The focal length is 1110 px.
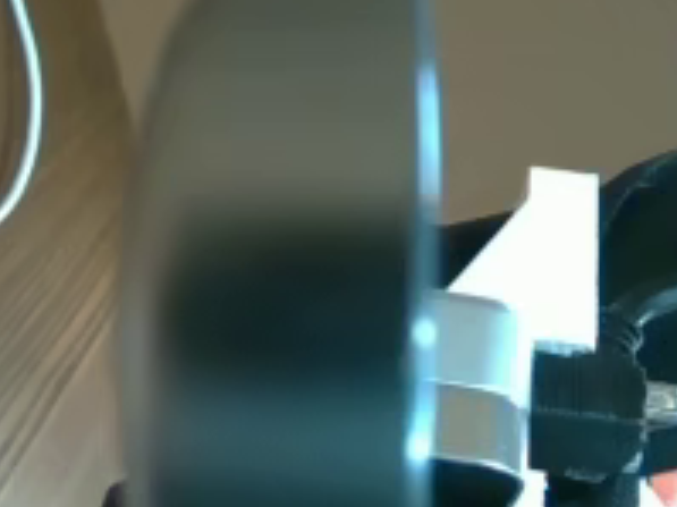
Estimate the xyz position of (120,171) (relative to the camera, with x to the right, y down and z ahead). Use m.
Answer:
(-0.176, -0.066, 0.892)

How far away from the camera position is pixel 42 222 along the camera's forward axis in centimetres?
74.8

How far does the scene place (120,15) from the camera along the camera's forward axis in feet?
2.96

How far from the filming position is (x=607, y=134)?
0.88 meters

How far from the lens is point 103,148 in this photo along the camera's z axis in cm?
86.8

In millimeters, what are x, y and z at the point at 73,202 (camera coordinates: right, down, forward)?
(-192, -37, 801)

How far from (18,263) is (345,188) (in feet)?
2.26

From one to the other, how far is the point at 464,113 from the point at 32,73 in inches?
13.36

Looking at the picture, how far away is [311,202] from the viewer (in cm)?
5.2

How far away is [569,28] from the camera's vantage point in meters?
0.85

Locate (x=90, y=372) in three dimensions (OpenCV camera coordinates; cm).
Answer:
(-17.6, 8.4, 79.1)

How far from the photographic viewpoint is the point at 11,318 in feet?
2.28

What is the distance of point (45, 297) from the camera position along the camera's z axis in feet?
2.43

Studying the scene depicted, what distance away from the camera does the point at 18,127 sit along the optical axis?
729 millimetres
